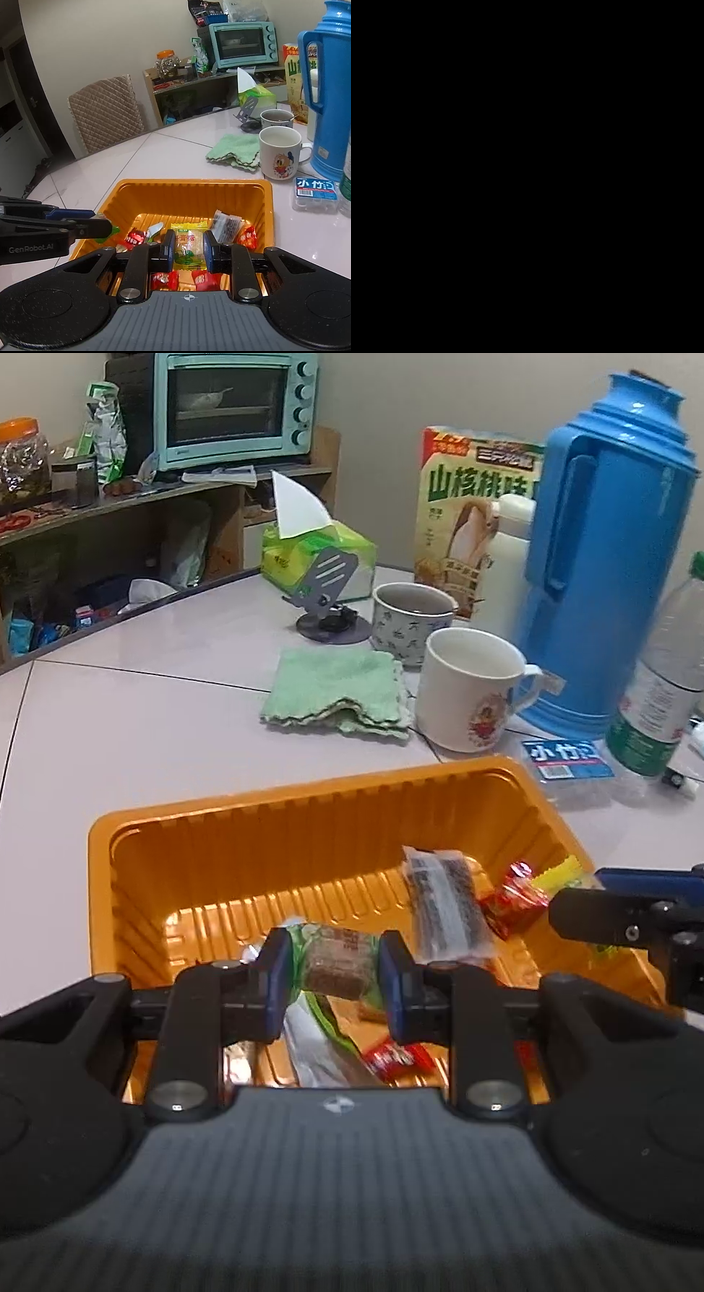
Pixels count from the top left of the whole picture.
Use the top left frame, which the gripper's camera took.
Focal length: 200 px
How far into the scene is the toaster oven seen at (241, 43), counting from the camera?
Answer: It's 101.3 cm away.
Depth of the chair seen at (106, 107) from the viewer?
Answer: Depth: 115.6 cm.
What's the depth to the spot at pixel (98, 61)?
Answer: Depth: 116.9 cm.
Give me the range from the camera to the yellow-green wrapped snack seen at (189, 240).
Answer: 12.9 cm or so.
